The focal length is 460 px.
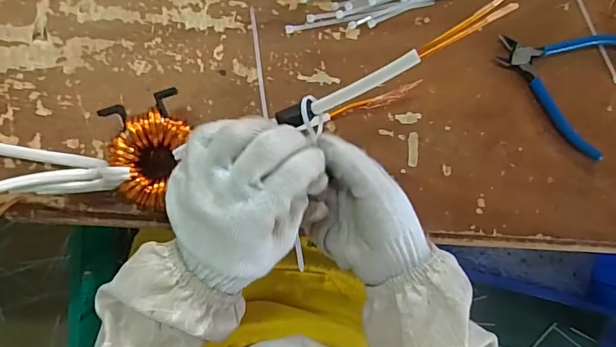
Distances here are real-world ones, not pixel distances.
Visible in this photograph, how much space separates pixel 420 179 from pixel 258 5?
0.23 metres

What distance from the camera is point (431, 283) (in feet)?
1.12

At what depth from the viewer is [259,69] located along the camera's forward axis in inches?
16.77

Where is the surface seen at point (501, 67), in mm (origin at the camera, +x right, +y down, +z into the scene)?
(191, -105, 450)

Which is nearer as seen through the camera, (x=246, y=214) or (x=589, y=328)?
(x=246, y=214)

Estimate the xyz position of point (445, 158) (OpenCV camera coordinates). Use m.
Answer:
(0.134, -0.014, 0.446)

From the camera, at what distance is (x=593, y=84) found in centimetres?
46.1

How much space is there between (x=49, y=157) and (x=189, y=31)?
0.17 meters

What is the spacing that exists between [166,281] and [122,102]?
0.613 ft

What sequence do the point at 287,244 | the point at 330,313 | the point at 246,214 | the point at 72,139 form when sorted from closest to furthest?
the point at 246,214 → the point at 287,244 → the point at 72,139 → the point at 330,313

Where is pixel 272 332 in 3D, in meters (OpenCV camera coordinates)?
(-0.036, 0.160, 0.471)

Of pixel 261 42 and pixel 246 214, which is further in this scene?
pixel 261 42

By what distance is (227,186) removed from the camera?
287 millimetres

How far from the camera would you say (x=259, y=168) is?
0.28 metres

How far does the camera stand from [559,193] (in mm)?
452

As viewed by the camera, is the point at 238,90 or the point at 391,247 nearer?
the point at 391,247

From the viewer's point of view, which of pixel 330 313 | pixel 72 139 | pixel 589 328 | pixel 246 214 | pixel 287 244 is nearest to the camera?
pixel 246 214

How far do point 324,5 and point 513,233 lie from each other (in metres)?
0.29

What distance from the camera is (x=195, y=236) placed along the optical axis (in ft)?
0.99

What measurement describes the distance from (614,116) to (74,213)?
1.744 ft

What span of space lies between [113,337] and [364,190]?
0.20m

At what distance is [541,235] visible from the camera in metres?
0.46

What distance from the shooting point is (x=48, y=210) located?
1.389 ft
